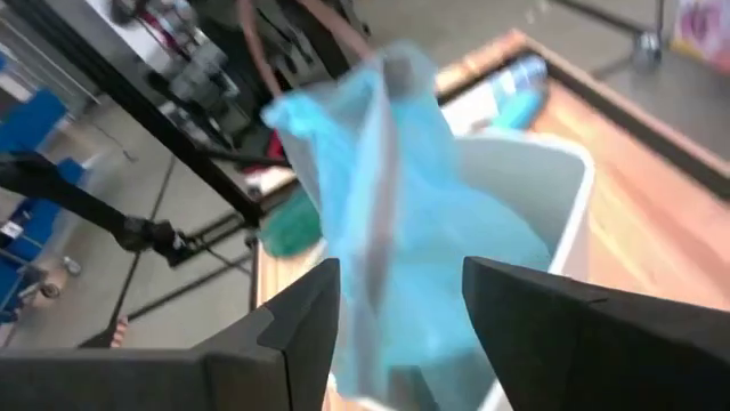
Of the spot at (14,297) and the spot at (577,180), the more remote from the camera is the spot at (14,297).
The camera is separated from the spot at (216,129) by 2.71m.
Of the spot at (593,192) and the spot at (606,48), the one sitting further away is the spot at (606,48).
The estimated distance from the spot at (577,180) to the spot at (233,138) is 2.82m.
